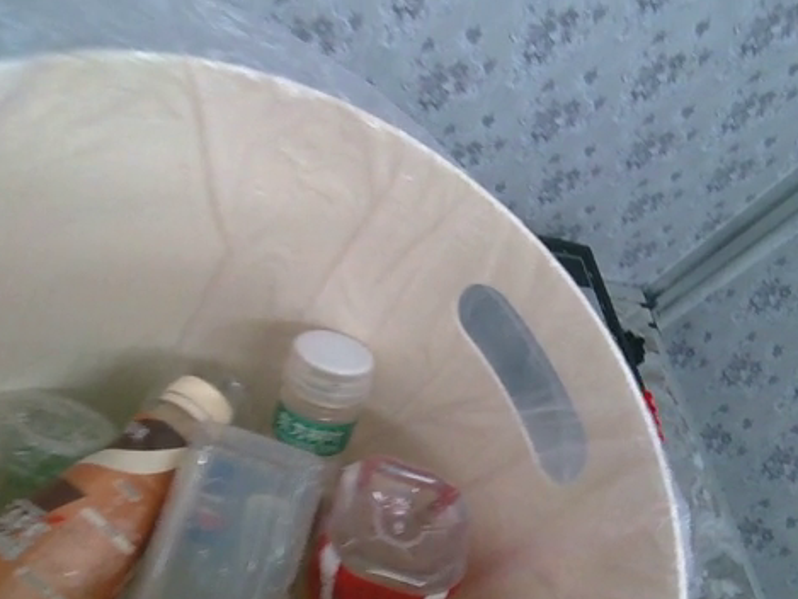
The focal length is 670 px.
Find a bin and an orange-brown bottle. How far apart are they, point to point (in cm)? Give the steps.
Bin: pixel (94, 218), depth ≈ 25.5 cm
Orange-brown bottle: pixel (51, 562), depth ≈ 24.7 cm
Difference in the image plane ≈ 13.1 cm
Depth difference = 25.5 − 24.7 = 0.8 cm
Total distance = √(difference in the image plane² + depth difference²) = √(13.1² + 0.8²) = 13.1 cm
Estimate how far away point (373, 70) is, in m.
0.510
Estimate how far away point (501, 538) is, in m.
0.283
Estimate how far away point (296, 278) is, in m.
0.310
